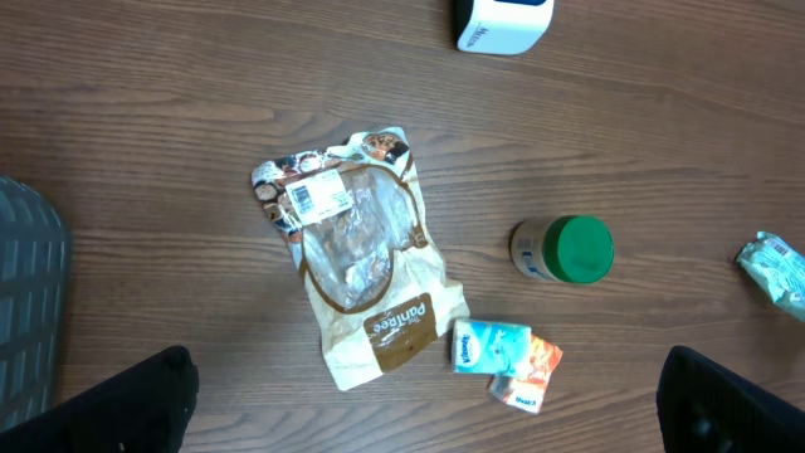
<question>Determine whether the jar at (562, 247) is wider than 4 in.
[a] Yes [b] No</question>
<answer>b</answer>
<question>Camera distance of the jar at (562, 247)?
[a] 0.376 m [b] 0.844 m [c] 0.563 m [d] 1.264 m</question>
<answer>a</answer>
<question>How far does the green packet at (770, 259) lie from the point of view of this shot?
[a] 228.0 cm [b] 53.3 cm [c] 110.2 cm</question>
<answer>b</answer>
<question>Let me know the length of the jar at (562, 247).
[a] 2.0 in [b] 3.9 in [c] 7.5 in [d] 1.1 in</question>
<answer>b</answer>
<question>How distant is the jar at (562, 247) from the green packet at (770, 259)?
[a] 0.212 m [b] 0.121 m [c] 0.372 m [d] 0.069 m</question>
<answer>c</answer>
